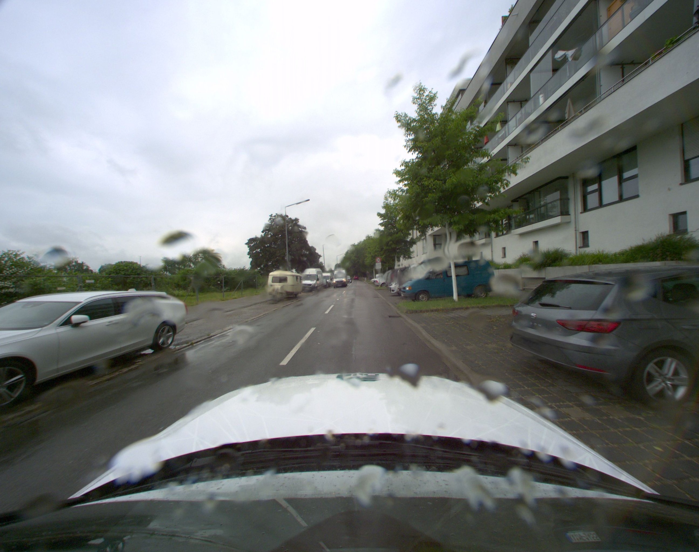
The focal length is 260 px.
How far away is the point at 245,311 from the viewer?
42.8ft

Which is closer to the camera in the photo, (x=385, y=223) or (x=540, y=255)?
(x=540, y=255)

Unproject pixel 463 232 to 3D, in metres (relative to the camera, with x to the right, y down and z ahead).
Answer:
(4.26, -1.61, 10.18)

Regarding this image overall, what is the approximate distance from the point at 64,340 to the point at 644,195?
1902 centimetres

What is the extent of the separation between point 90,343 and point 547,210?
2202 cm

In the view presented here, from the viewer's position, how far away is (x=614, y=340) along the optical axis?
2784mm

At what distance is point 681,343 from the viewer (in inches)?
108

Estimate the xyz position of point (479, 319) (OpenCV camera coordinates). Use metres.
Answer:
(3.68, 1.31, 7.66)

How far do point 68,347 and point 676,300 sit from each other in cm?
846

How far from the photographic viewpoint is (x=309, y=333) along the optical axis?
6.93 metres

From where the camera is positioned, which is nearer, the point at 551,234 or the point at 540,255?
the point at 540,255

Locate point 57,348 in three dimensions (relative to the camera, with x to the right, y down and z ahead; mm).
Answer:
(-4667, 1149, 4115)

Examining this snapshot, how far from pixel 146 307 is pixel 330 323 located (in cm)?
471

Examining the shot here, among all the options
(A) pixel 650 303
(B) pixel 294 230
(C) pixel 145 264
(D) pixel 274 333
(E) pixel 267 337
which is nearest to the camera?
(A) pixel 650 303

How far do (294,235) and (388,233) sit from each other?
37962mm

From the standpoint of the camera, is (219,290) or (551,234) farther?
(219,290)

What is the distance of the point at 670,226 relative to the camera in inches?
410

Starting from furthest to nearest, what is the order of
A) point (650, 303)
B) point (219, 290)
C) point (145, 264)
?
point (219, 290), point (145, 264), point (650, 303)

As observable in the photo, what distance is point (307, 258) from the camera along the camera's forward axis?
61.4m

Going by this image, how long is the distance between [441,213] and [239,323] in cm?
885

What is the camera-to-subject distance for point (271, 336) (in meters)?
6.95

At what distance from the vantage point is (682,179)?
32.7ft

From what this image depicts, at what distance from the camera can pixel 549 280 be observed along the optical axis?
12.4ft
